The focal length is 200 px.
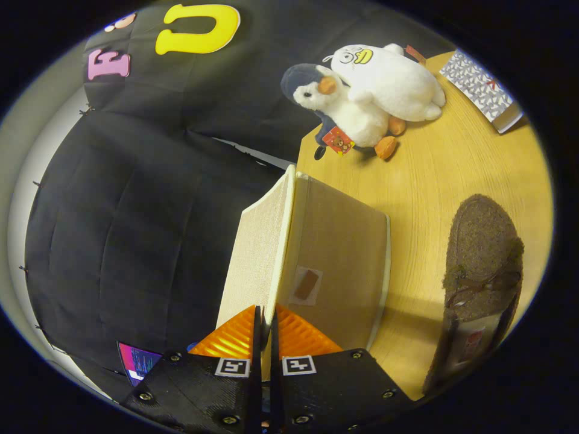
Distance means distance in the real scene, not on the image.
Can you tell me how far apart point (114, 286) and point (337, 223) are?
98.6 centimetres

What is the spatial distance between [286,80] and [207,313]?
1010mm

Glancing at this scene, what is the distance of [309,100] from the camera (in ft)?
0.83

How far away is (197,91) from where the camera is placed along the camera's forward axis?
577 millimetres

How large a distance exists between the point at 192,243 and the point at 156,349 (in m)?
0.71

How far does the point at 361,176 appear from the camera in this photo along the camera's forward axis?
1.205 feet

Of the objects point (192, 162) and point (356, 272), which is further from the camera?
point (192, 162)

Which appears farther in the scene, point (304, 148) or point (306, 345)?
point (304, 148)

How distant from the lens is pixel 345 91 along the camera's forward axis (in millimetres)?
238

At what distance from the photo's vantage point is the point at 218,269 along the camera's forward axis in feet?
2.73

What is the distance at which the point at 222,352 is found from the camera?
0.07m

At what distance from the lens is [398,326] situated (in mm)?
190

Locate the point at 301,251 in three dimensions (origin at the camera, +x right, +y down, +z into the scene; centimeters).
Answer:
(1.1, 3.3, 16.1)

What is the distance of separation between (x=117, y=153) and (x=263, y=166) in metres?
0.79

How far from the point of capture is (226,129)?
0.81 metres

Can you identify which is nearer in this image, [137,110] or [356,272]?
[356,272]

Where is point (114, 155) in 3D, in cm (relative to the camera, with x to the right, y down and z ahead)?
(-85.0, -37.4, 64.6)
